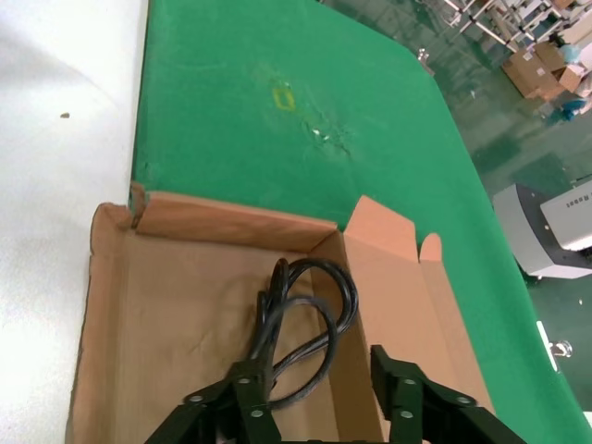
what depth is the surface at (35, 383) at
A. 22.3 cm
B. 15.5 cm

A.

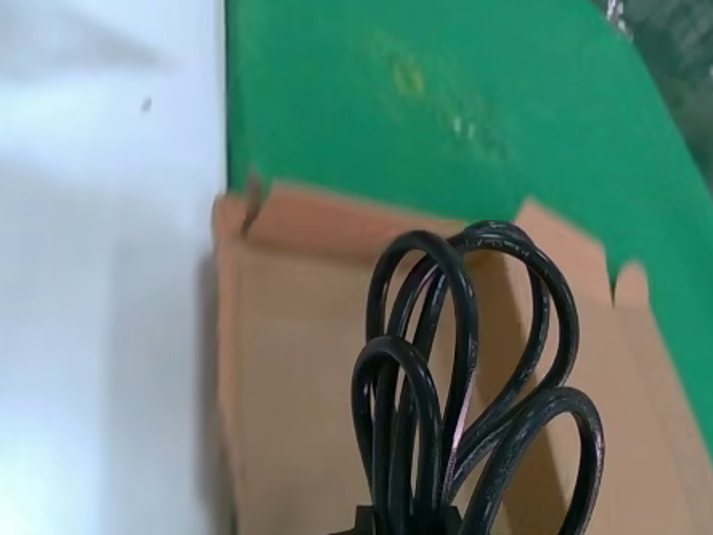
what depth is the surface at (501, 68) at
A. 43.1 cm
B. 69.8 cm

B.

